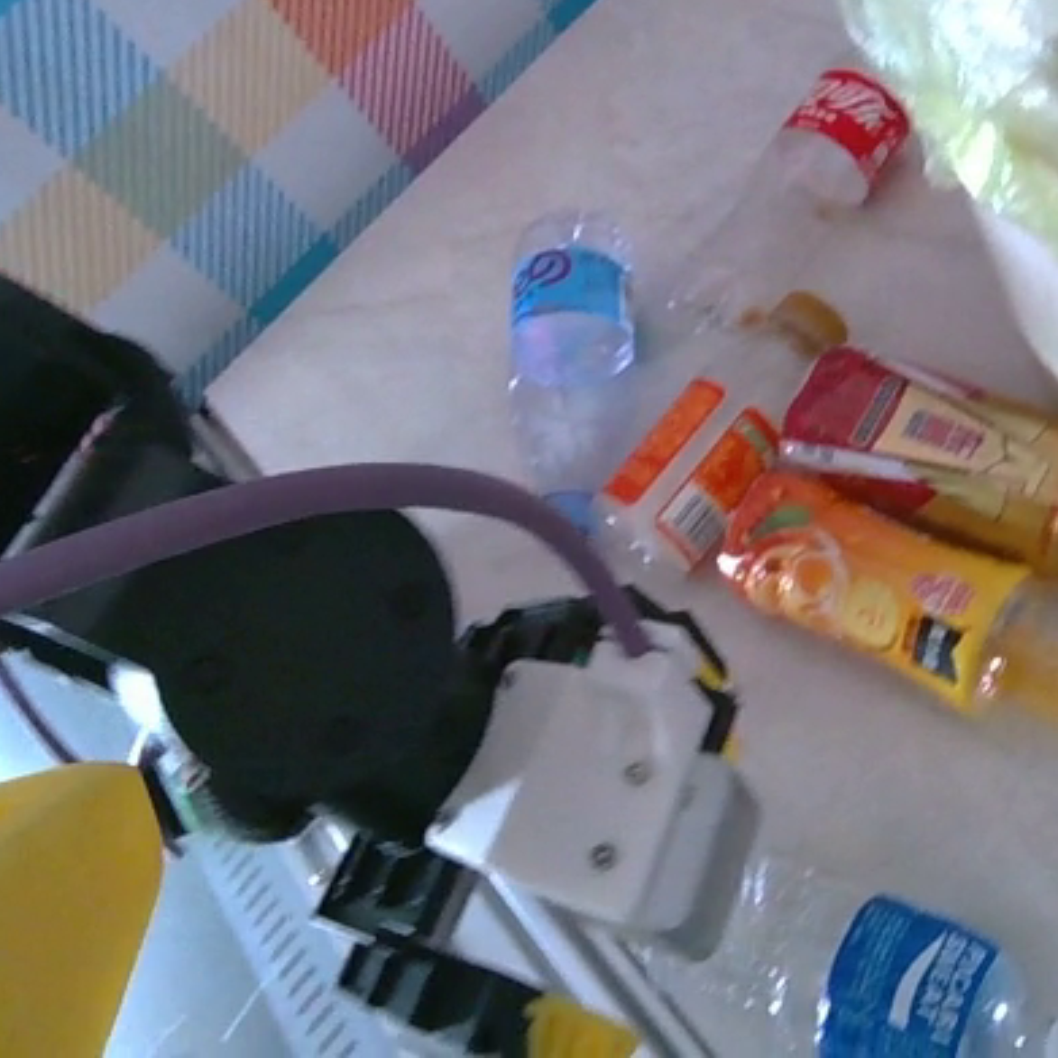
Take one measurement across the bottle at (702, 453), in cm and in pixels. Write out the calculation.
Physical size ≈ 16.0 cm
Opposite edges: (637, 553), (807, 293)
Size in the image = √((807 - 637)² + (553 - 293)²) = 311 px
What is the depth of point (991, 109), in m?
0.273
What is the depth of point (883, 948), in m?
0.355
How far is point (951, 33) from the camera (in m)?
0.264
